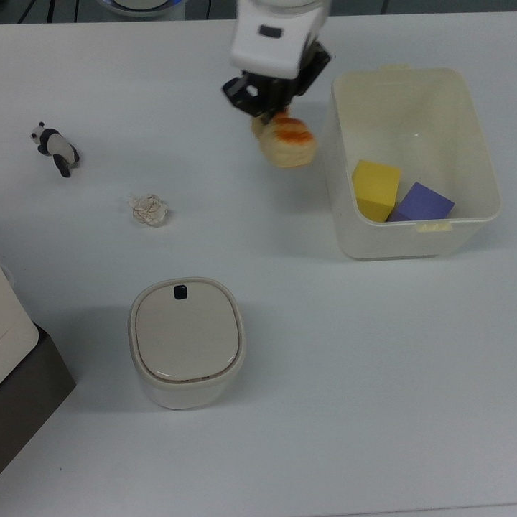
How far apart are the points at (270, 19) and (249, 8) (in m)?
0.022
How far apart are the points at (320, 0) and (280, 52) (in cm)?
6.0
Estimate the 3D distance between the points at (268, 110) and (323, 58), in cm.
8.5
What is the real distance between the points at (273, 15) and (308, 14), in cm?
3.1
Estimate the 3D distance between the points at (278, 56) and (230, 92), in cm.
13.2
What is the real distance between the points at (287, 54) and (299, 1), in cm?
4.7
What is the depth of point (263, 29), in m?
0.580
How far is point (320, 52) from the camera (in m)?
0.719
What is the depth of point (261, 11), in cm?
58.1
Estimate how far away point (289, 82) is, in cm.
71.5
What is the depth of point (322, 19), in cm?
60.6
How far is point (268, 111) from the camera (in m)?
0.754
